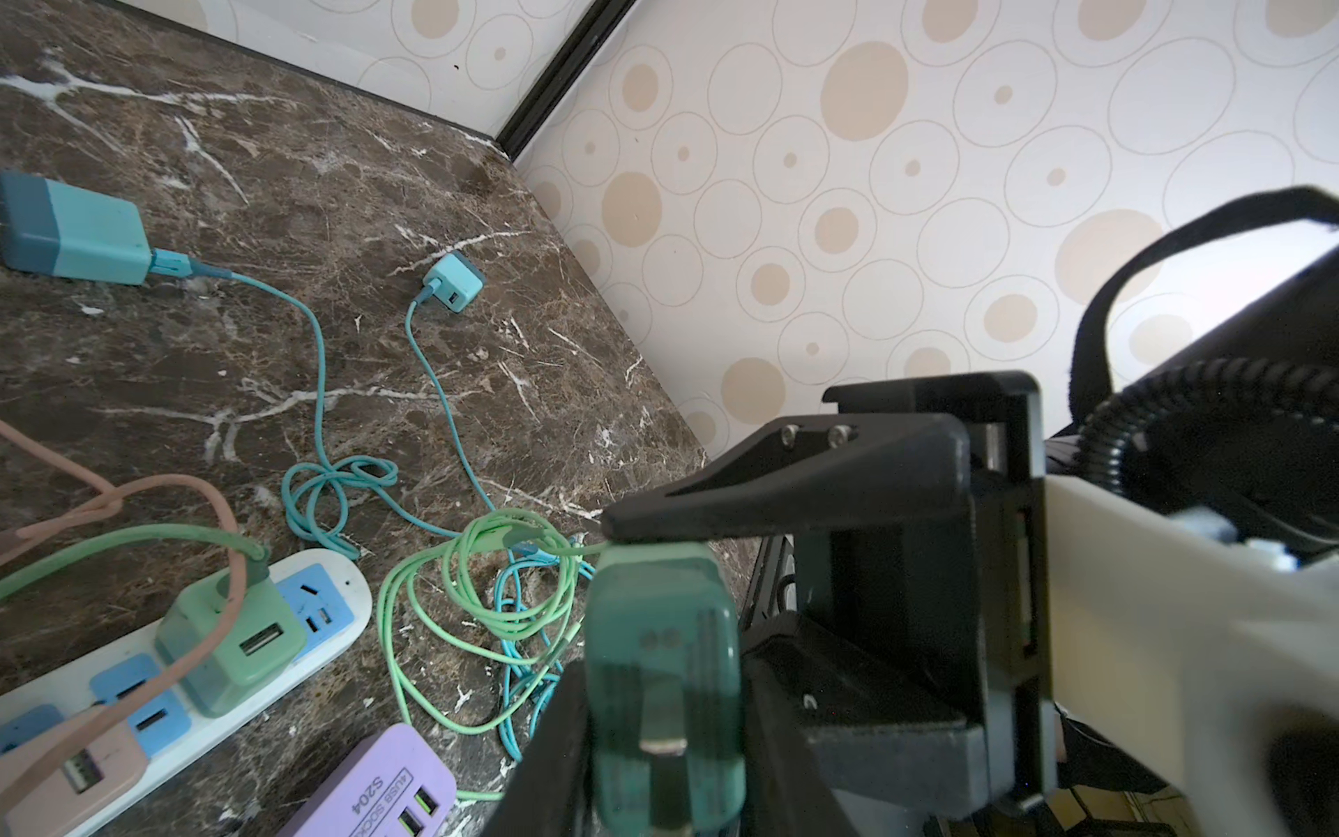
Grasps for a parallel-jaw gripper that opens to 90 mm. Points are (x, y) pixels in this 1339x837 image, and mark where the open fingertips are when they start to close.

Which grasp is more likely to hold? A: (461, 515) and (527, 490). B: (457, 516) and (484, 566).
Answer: B

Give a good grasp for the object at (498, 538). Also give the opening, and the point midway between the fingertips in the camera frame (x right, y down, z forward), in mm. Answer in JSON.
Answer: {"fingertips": [[491, 489], [575, 594]], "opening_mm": 83, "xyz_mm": [-82, 74, 300]}

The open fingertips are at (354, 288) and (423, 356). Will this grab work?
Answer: No

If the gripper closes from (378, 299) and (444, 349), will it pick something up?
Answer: No

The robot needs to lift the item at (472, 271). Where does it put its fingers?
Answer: [[412, 271], [468, 320]]

